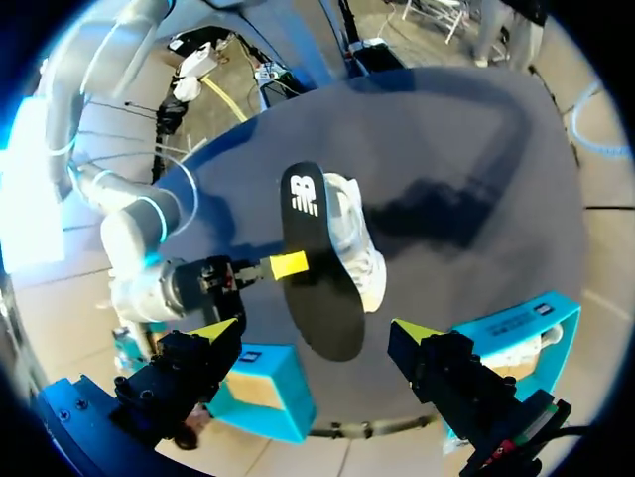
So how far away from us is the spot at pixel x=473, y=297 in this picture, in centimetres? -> 37.3 cm
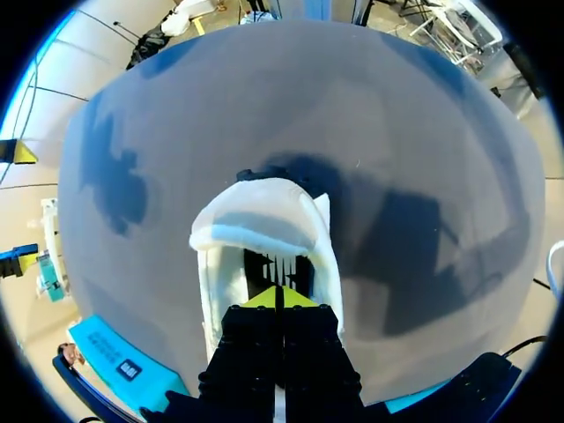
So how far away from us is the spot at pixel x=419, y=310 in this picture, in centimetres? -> 16.5 cm
